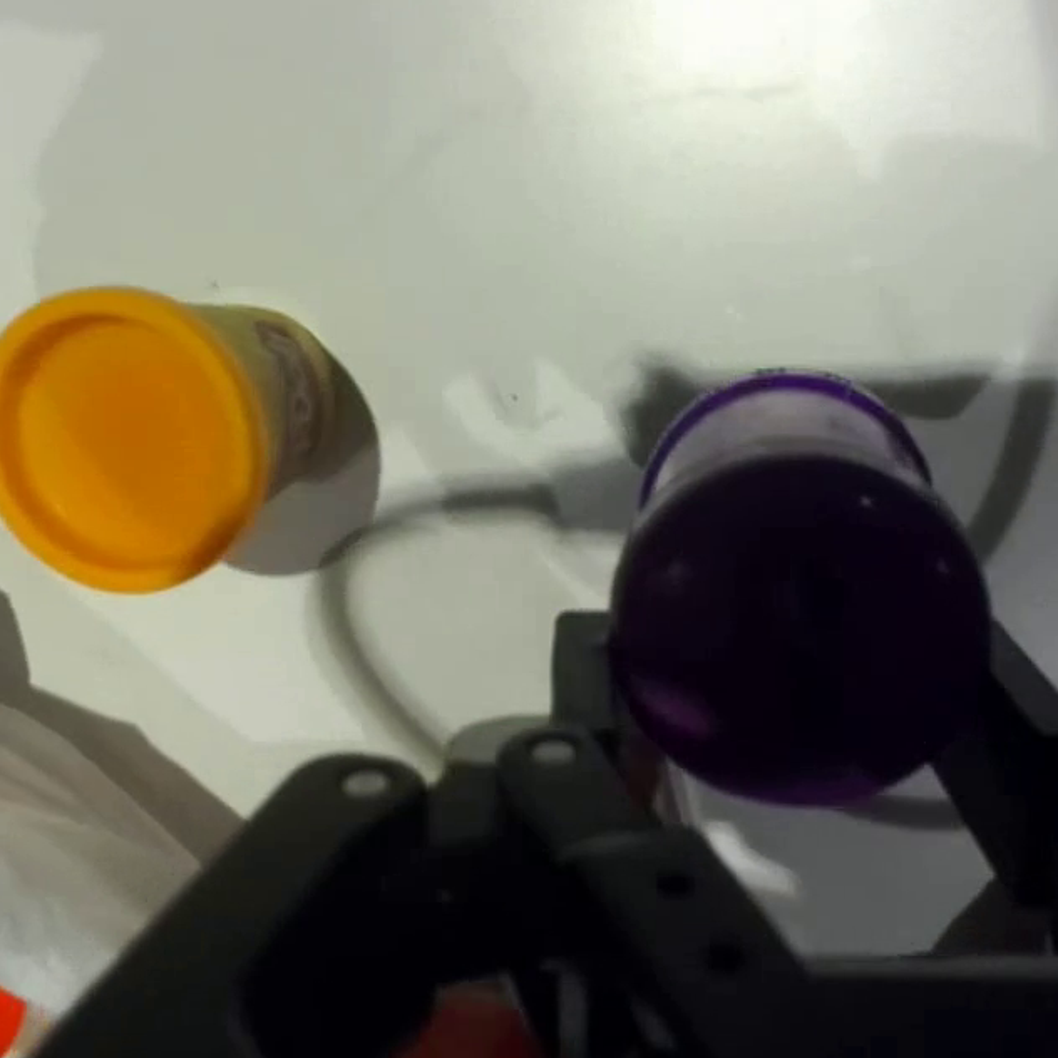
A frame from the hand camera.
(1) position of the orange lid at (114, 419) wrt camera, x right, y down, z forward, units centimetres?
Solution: (-7.3, -1.7, 20.5)
